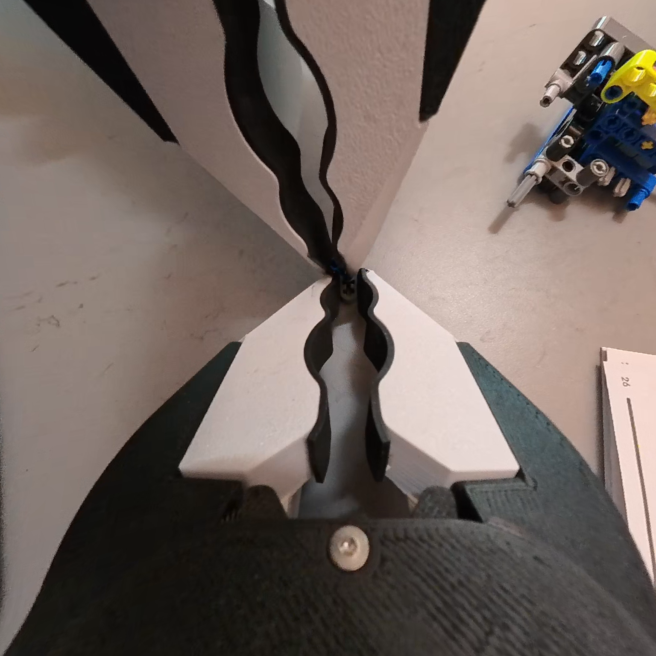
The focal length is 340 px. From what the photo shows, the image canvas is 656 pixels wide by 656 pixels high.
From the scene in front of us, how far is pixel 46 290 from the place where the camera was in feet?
0.57

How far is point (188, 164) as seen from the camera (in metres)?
0.18

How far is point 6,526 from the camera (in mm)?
152

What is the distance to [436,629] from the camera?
44 mm

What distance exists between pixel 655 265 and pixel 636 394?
57 millimetres

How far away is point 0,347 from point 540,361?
239 mm

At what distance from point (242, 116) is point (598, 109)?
0.469ft

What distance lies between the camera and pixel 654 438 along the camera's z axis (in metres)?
0.12

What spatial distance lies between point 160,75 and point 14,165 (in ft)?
0.61

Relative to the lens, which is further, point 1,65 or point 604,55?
point 1,65

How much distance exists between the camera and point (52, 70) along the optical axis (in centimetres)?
20.6

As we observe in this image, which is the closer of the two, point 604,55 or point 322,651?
point 322,651

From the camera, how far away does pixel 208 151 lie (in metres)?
0.08

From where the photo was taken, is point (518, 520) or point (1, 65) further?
point (1, 65)

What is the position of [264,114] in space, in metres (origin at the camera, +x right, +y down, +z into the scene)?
(-0.016, -0.054, 0.084)

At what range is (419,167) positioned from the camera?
160 millimetres

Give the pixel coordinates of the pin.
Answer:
(349,289)

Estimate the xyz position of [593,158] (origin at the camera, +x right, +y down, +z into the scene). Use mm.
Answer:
(113, -72, 135)
